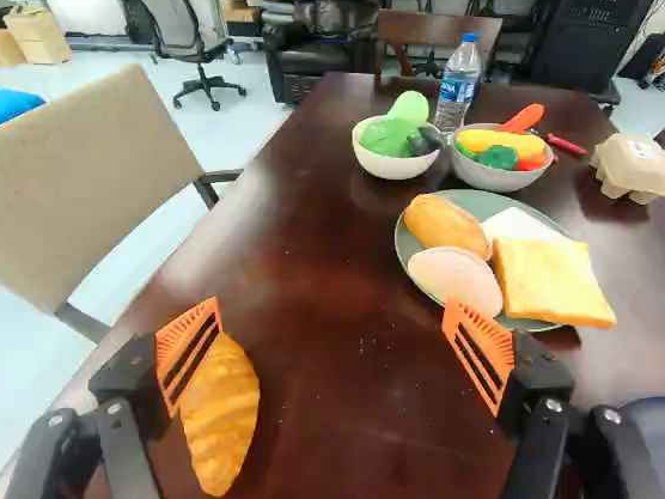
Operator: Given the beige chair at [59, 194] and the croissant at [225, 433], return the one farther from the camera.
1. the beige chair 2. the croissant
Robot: 1.
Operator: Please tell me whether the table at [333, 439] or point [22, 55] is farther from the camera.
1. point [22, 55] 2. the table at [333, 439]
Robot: 1.
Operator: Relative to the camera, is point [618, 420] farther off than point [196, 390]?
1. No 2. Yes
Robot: 1.
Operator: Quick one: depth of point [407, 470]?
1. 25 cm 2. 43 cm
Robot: 1.
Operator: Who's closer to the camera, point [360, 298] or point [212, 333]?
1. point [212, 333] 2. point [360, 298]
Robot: 1.
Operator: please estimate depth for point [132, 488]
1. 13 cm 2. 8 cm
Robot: 2.
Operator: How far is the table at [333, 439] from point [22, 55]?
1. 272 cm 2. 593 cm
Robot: 2.
